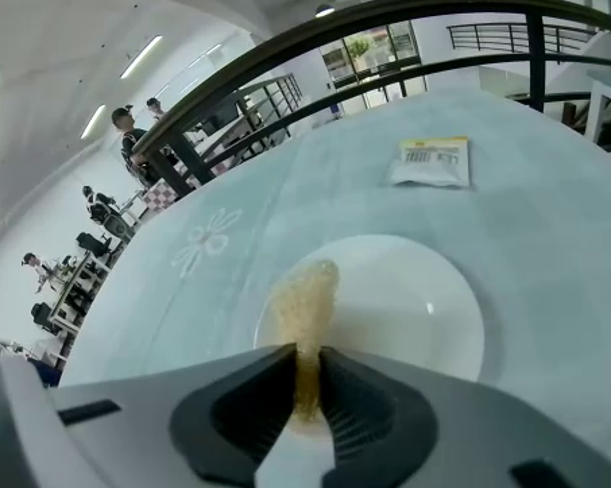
the point at [482, 116] distance from viewpoint	22.6cm.
the point at [382, 193] → the point at [186, 251] length	33.4cm.
spatial distance the point at [258, 73] to the point at [374, 212]	61.3cm.
